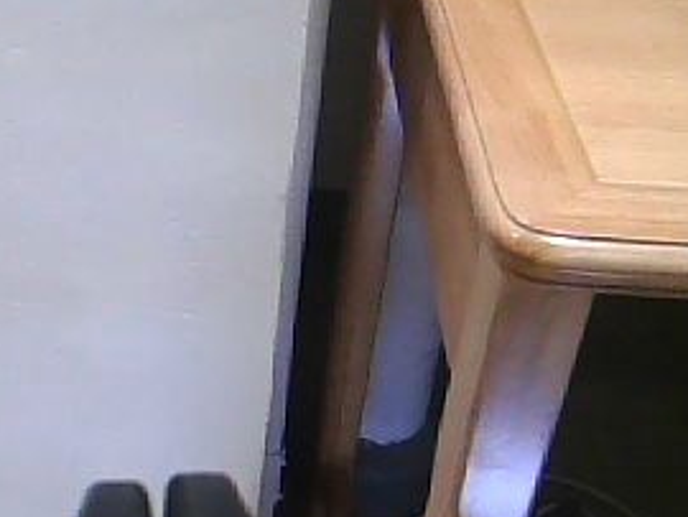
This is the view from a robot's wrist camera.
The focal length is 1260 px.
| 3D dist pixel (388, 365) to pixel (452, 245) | 68.0 cm |
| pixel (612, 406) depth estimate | 159.4 cm |
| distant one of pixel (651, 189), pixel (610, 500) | Pixel (610, 500) |
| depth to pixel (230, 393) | 93.7 cm |
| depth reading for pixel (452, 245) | 60.1 cm |
